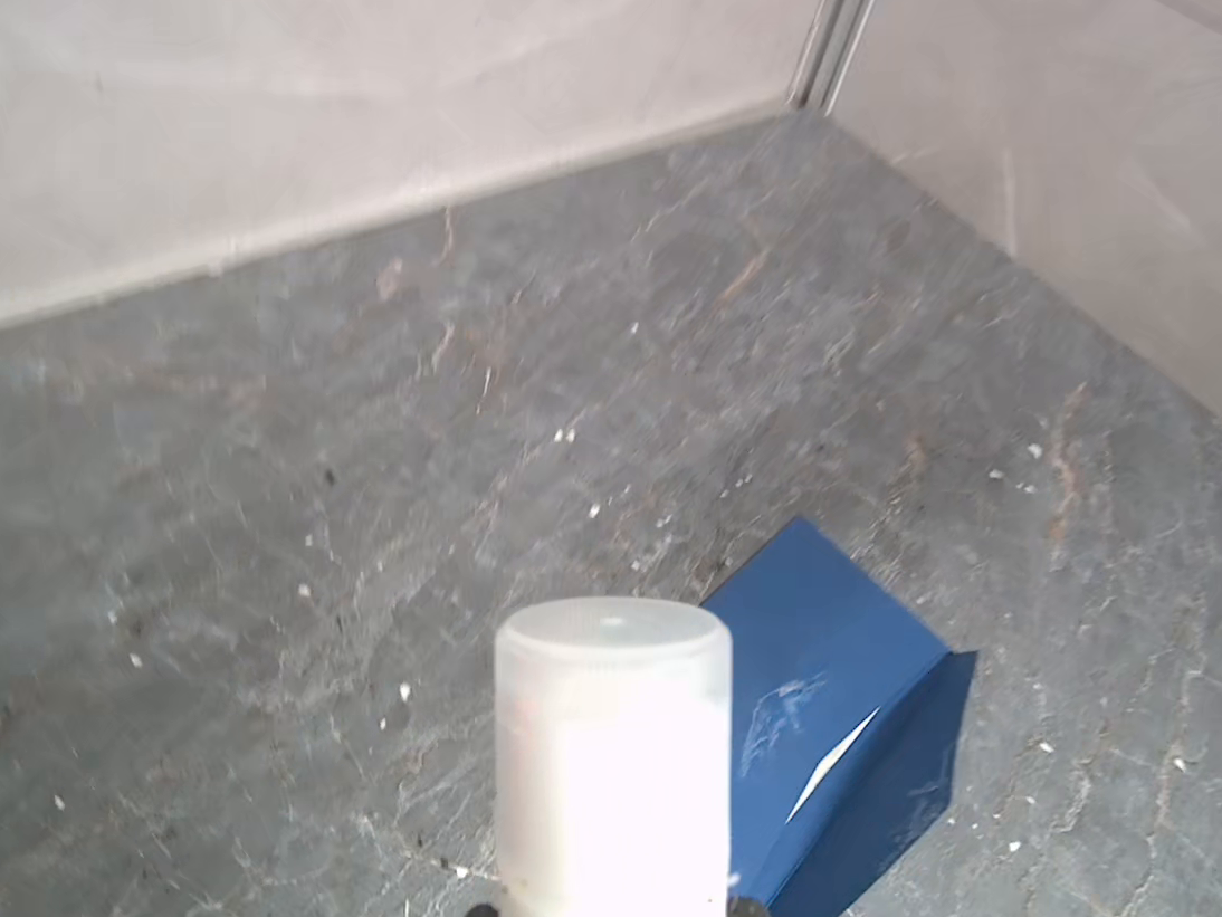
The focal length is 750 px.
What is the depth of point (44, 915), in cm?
27.1
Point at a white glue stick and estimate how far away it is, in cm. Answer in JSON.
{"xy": [613, 671], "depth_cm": 7.1}
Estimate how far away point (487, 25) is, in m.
0.510
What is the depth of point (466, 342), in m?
0.473
